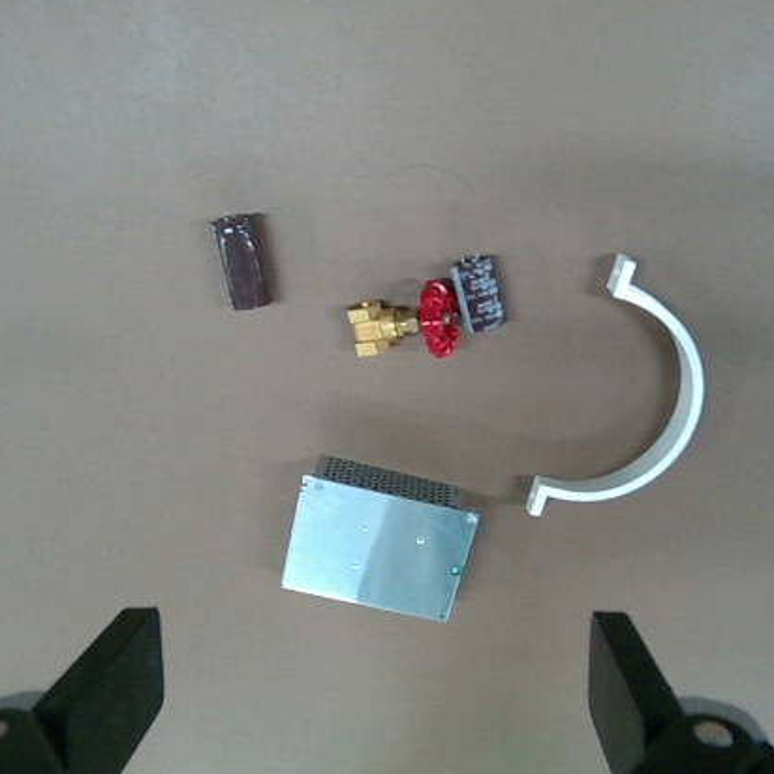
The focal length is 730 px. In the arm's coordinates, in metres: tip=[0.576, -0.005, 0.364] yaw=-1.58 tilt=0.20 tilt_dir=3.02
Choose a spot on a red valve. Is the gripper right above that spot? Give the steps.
Red valve: pixel (438, 301)
Going straight down, the gripper lands at: (416, 323)
Gap right in the picture ≈ 0.015 m
Gap up in the picture ≈ 0.018 m
Picture right, in the arm's axes = (cos(yaw), sin(yaw)) = (cos(-1.58), sin(-1.58)) = (-0.009, -1.000)
Picture up, in the arm's axes = (-sin(yaw), cos(yaw)) = (1.000, -0.009)
Move = gap right · picture right + gap up · picture up = 0.015 · (-0.009, -1.000) + 0.018 · (1.000, -0.009) = (0.018, -0.015) m
Target = tip + move = (0.576, -0.005) + (0.018, -0.015) = (0.594, -0.020) m
Length of the move = √(0.018² + (-0.015)²) = 0.023 m
Lined up (within 0.02 m)? 0.023 ≥ 0.02, so no
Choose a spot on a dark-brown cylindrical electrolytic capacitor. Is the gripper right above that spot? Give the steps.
Dark-brown cylindrical electrolytic capacitor: pixel (237, 232)
Going straight down, the gripper lands at: (416, 323)
Gap right in the picture ≈ -0.117 m
Gap up in the picture ≈ 0.064 m
Picture right, in the arm's axes = (cos(yaw), sin(yaw)) = (cos(-1.58), sin(-1.58)) = (-0.009, -1.000)
Picture up, in the arm's axes = (-sin(yaw), cos(yaw)) = (1.000, -0.009)
Move = gap right · picture right + gap up · picture up = -0.117 · (-0.009, -1.000) + 0.064 · (1.000, -0.009) = (0.065, 0.116) m
Target = tip + move = (0.576, -0.005) + (0.065, 0.116) = (0.641, 0.111) m
Length of the move = √(0.065² + 0.116²) = 0.133 m
Lined up (within 0.02 m)? 0.133 ≥ 0.02, so no
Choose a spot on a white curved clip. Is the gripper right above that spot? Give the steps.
White curved clip: pixel (667, 448)
Going straight down, the gripper lands at: (416, 323)
Gap right in the picture ≈ 0.179 m
Gap up in the picture ≈ -0.096 m
Picture right, in the arm's axes = (cos(yaw), sin(yaw)) = (cos(-1.58), sin(-1.58)) = (-0.009, -1.000)
Picture up, in the arm's axes = (-sin(yaw), cos(yaw)) = (1.000, -0.009)
Move = gap right · picture right + gap up · picture up = 0.179 · (-0.009, -1.000) + (-0.096) · (1.000, -0.009) = (-0.098, -0.178) m
Target = tip + move = (0.576, -0.005) + (-0.098, -0.178) = (0.478, -0.183) m
Length of the move = √((-0.098)² + (-0.178)²) = 0.203 m
Lined up (within 0.02 m)? 0.203 ≥ 0.02, so no
